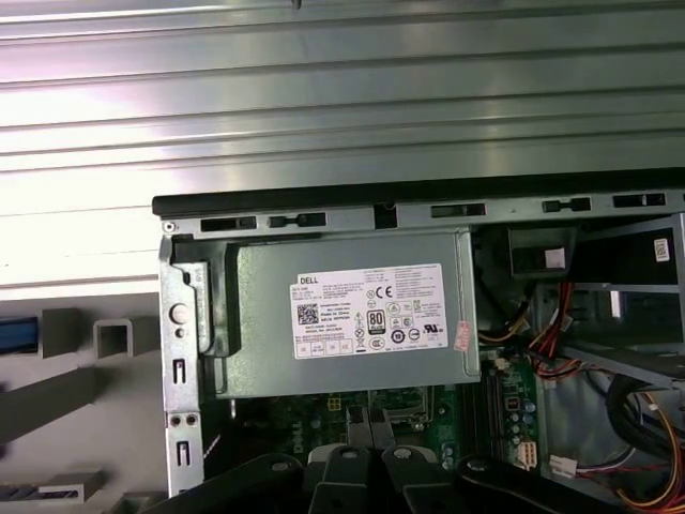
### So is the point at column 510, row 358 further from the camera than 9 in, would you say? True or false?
true

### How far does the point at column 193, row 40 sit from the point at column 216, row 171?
~4.9 in

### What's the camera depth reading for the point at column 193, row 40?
~15.0 in

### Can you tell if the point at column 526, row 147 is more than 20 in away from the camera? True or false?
false

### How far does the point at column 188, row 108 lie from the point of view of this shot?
~14.9 in

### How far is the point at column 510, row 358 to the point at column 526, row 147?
~7.5 in

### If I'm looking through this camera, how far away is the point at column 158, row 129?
~14.8 in

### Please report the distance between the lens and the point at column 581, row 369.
~13.8 in

